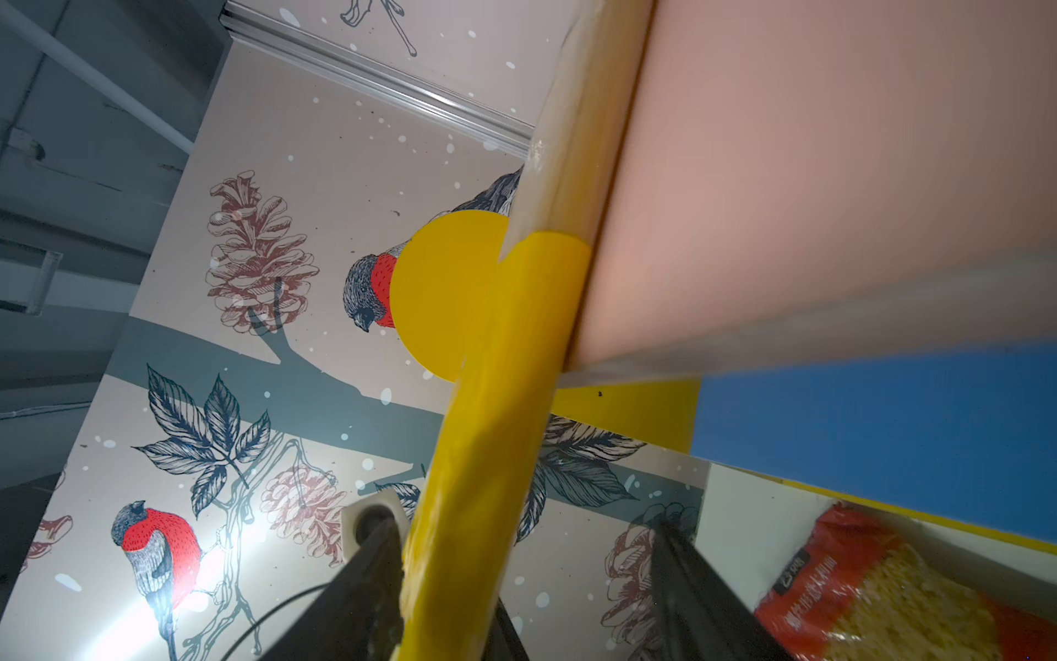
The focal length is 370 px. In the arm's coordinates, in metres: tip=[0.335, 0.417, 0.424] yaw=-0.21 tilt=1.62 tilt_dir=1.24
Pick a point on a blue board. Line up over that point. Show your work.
Blue board: pixel (930, 434)
Where the gripper would land: (528, 538)
Offset right in the picture ≈ 0.042 m
Offset up in the picture ≈ 0.131 m
Picture right, in the arm's axes = (cos(yaw), sin(yaw)) = (cos(-0.21), sin(-0.21)) = (0.978, -0.208)
Picture up, in the arm's axes = (-sin(yaw), cos(yaw)) = (0.208, 0.978)
Move = offset right · picture right + offset up · picture up = 0.042 · (0.978, -0.208) + 0.131 · (0.208, 0.978) = (0.068, 0.119) m
Target = tip + move = (0.335, 0.417) + (0.068, 0.119) = (0.403, 0.536) m
Distance to move = √(0.068² + 0.119²) = 0.137 m
Lined up to begin with (within 0.02 m)? 0.137 ≥ 0.02, so no
